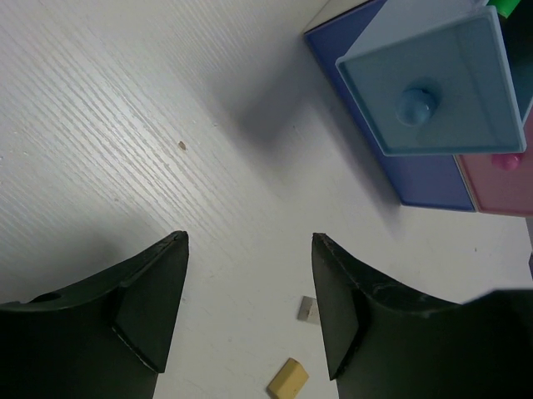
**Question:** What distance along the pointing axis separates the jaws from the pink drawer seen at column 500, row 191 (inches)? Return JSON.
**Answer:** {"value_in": 4.2}

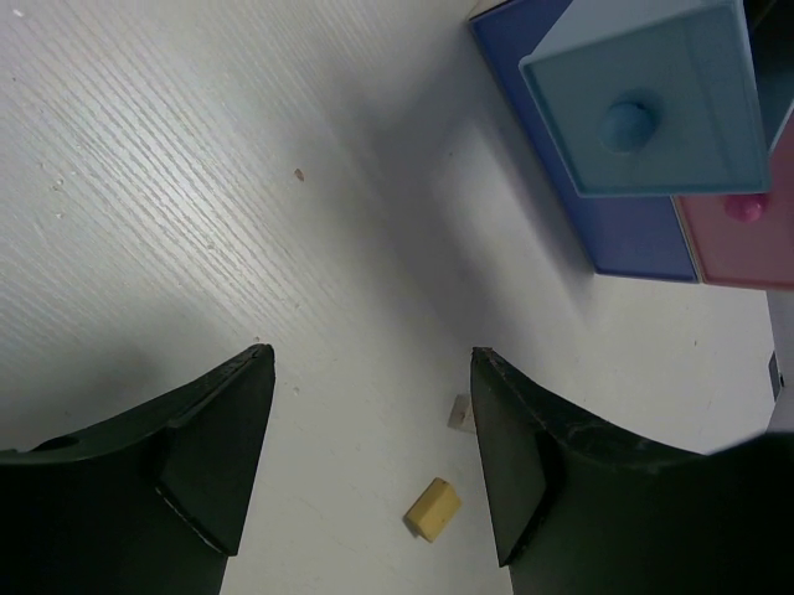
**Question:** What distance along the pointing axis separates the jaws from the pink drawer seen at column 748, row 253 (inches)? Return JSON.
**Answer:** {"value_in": 5.2}

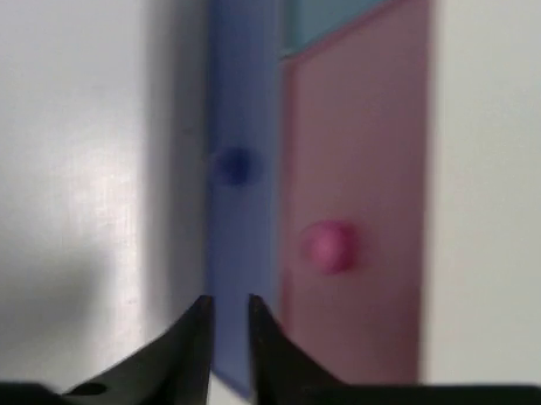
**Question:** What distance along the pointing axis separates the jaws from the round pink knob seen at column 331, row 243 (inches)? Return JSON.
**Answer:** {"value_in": 0.9}

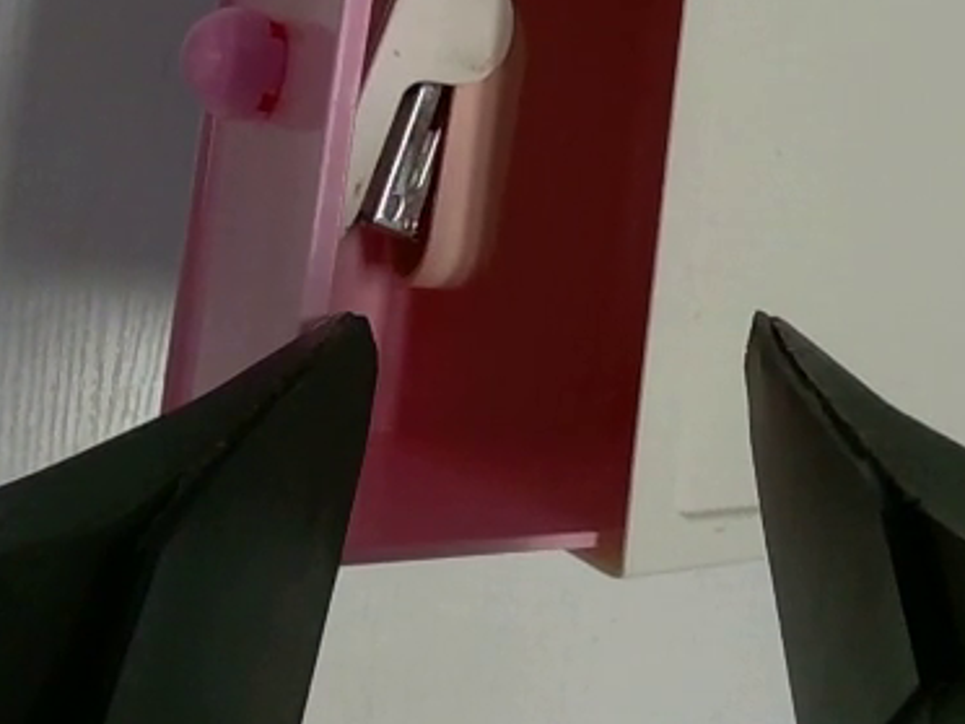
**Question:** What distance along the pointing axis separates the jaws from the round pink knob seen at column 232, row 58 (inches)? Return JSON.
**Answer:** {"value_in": 1.7}

